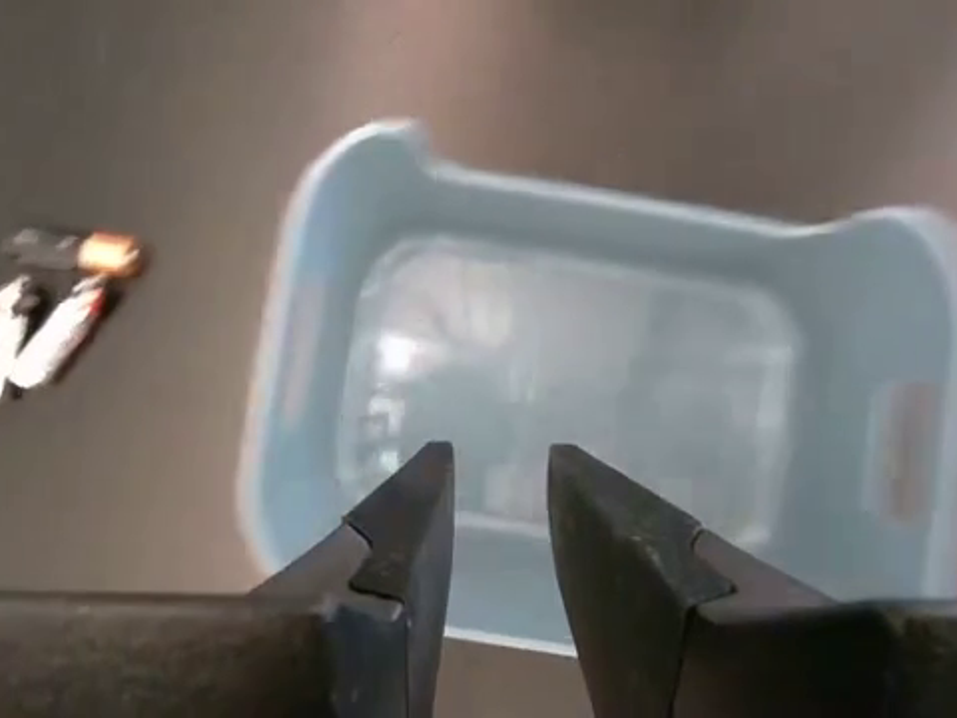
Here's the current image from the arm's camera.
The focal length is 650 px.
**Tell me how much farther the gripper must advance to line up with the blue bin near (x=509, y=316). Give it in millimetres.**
Approximately 158 mm

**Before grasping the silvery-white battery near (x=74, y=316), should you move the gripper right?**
No

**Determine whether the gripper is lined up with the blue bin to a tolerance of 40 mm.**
Yes

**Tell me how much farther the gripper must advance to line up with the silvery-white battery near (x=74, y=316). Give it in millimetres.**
Approximately 147 mm

